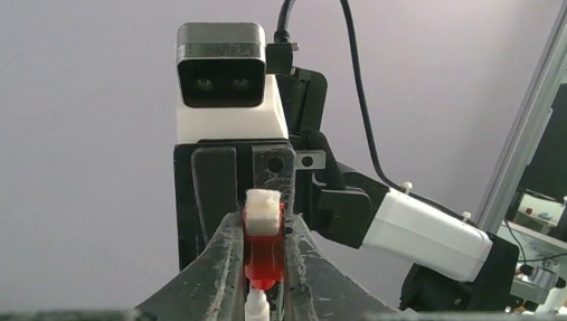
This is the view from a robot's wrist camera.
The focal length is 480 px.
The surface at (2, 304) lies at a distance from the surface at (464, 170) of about 79 centimetres.
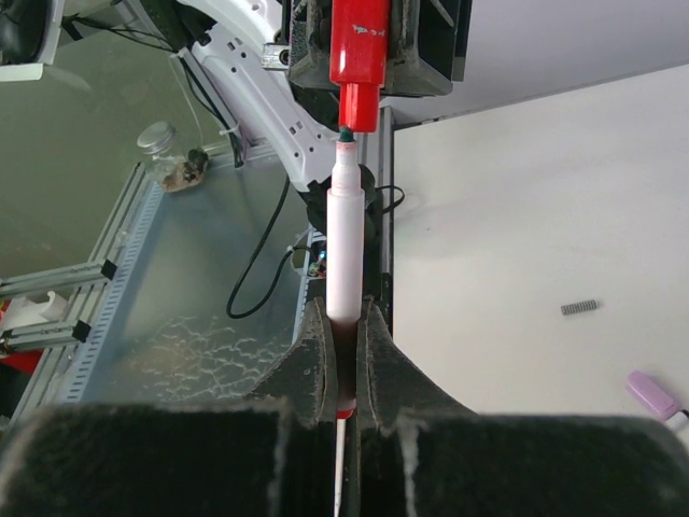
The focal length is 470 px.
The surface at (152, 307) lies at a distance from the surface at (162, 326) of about 5 centimetres.
